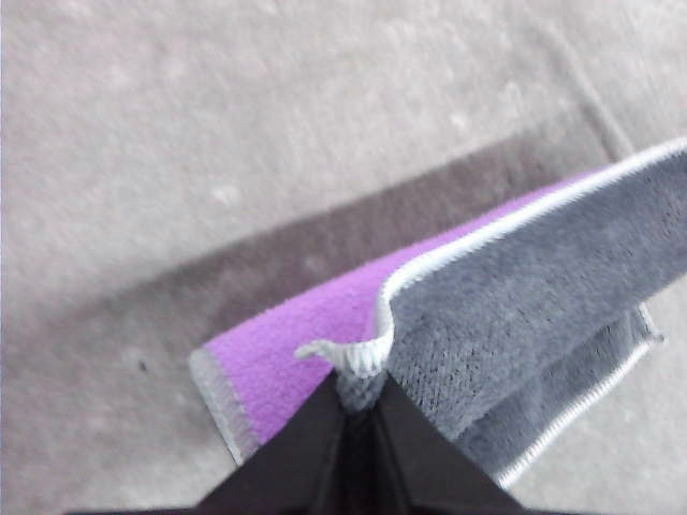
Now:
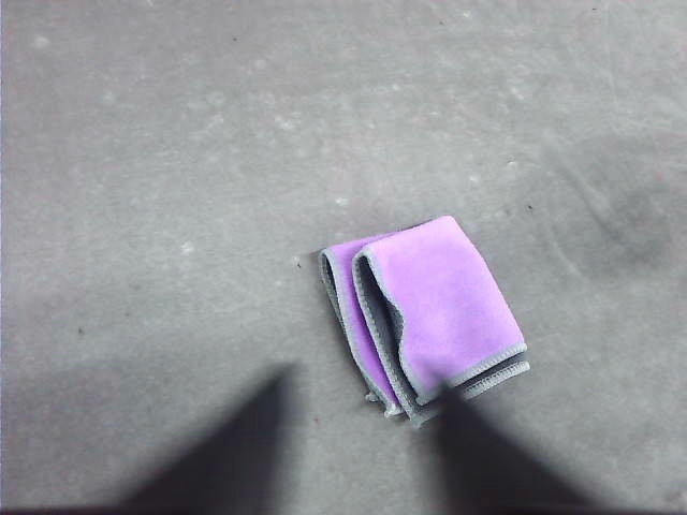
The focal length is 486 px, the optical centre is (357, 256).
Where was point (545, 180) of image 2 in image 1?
[558, 117]
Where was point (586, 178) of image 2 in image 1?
[607, 109]
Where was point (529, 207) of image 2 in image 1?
[540, 169]
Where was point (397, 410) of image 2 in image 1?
out of view
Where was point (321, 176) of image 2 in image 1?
[173, 135]
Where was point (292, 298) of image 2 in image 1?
[136, 454]
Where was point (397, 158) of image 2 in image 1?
[327, 83]
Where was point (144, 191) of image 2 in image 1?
out of view
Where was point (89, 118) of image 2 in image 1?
out of view
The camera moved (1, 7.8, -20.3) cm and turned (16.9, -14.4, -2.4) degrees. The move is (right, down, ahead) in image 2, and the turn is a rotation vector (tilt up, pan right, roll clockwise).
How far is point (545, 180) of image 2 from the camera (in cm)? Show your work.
In image 1: (558, 117)
Lens distortion: small
With the camera's turn undone = (558, 117) rotated by (-16.9, 14.4, 2.4) degrees = (713, 267)
Shift in x = 713 - 545 = 168 px
Pixels from centre = 713 - 357 = 356 px
Depth = (focal length * move right - pixels from centre * move ahead) / shift = (486 * 1 - 356 * (-20.3)) / 168 = (486 - (-7226.8)) / 168 = 7712.8 / 168 = 45.9 cm
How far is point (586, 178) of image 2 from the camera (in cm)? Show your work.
In image 1: (607, 109)
Lens distortion: small
With the camera's turn undone = (607, 109) rotated by (-16.9, 14.4, 2.4) degrees = (776, 259)
Shift in x = 776 - 586 = 190 px
Pixels from centre = 776 - 357 = 419 px
Depth = (focal length * move right - pixels from centre * move ahead) / shift = (486 * 1 - 419 * (-20.3)) / 190 = (486 - (-8505.7)) / 190 = 8991.7 / 190 = 47.3 cm
